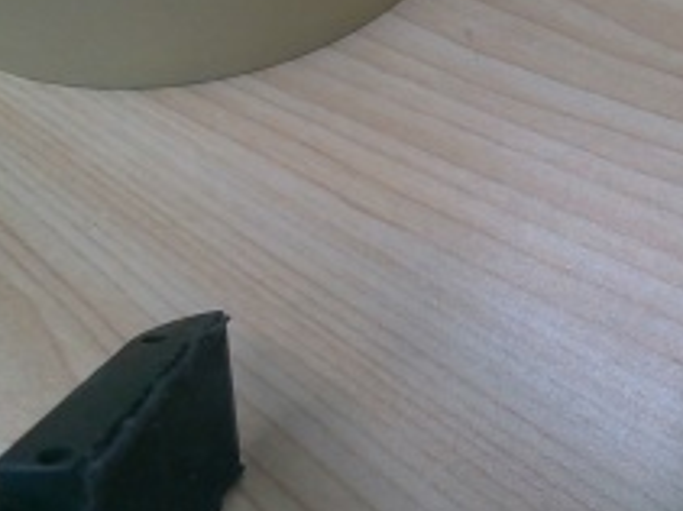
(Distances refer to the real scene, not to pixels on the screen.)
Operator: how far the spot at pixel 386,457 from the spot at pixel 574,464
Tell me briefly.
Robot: Estimated: 1.1 inches.
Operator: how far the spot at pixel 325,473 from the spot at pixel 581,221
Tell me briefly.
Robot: Estimated: 2.4 inches.
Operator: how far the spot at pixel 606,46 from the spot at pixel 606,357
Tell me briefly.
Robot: Estimated: 2.7 inches.
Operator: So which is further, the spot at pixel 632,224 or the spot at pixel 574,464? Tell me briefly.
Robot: The spot at pixel 632,224 is further.
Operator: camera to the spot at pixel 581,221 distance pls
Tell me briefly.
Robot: Depth: 4.6 inches.
